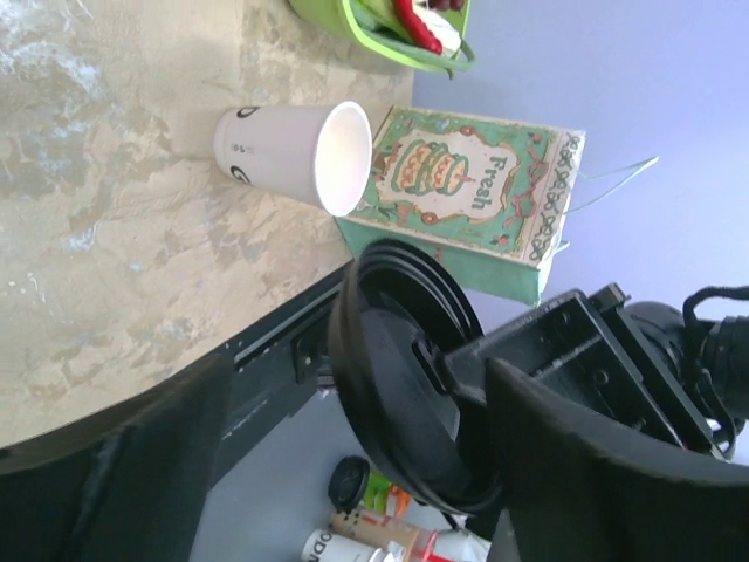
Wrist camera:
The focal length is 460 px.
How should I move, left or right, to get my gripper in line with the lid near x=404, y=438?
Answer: Right.
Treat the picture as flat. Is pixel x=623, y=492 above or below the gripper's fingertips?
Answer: Pixel x=623, y=492 appears below the gripper's fingertips in the picture.
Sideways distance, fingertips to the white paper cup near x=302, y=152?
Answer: Roughly 48 millimeters to the left.
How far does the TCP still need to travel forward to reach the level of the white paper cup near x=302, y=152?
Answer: Estimated 210 millimeters.
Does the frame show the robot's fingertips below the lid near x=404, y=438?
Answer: No.
